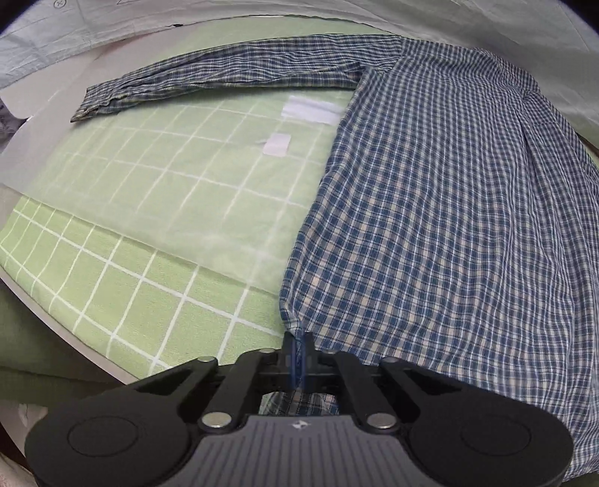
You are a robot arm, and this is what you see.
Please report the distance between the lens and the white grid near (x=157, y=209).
19.8 cm
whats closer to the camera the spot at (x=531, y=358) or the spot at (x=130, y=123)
the spot at (x=531, y=358)
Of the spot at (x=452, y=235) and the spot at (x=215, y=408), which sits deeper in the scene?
the spot at (x=452, y=235)
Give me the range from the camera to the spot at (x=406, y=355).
16.9 cm
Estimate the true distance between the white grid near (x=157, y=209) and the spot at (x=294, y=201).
11.0 cm
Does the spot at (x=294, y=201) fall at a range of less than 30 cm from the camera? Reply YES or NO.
YES
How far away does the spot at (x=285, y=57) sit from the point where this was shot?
28.8 cm
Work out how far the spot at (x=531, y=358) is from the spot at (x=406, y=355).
12.9 cm
